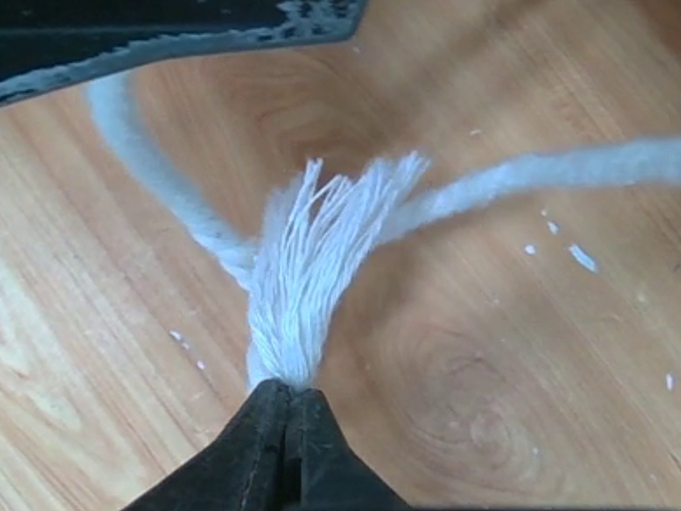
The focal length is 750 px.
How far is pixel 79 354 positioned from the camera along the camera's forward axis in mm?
192

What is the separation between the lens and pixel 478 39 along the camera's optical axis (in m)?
0.188

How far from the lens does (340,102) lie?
0.621ft

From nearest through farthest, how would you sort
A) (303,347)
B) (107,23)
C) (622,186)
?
(107,23) < (303,347) < (622,186)

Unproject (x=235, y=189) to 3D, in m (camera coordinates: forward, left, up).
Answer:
(0.190, 0.026, 0.016)

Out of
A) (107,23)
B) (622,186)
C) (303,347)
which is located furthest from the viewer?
(622,186)

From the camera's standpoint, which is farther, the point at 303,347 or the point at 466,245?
the point at 466,245

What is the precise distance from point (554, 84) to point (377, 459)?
4.07 inches

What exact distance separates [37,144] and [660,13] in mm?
158

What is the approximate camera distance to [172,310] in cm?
19.1

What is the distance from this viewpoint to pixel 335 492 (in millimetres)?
88

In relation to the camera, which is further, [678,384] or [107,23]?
[678,384]

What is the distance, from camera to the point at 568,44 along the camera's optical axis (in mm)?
188

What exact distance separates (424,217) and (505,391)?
0.159 feet

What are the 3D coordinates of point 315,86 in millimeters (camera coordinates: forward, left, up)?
(189, 6, 42)

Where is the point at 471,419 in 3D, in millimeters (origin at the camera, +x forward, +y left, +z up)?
(190, -33, -42)

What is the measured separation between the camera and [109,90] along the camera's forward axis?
187mm

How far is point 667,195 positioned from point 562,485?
0.254ft

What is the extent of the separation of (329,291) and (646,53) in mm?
100

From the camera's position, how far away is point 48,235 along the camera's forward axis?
19.1 cm

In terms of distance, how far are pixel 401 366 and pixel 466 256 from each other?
32 mm

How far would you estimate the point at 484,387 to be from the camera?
0.190 meters
